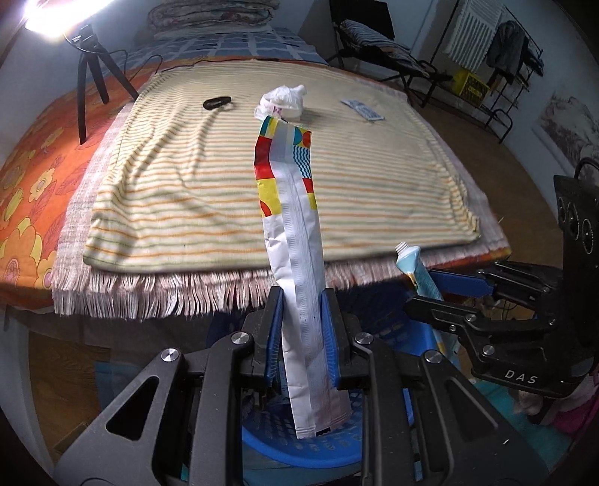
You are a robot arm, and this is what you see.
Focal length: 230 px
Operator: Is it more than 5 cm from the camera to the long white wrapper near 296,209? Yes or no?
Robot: yes
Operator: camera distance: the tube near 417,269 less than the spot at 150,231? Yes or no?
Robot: yes
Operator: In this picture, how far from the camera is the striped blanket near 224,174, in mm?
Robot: 219 mm
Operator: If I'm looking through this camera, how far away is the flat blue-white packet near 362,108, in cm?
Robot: 36.3 cm
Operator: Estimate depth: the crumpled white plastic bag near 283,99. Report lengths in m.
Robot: 0.271 m
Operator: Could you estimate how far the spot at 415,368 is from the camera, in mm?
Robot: 63 mm
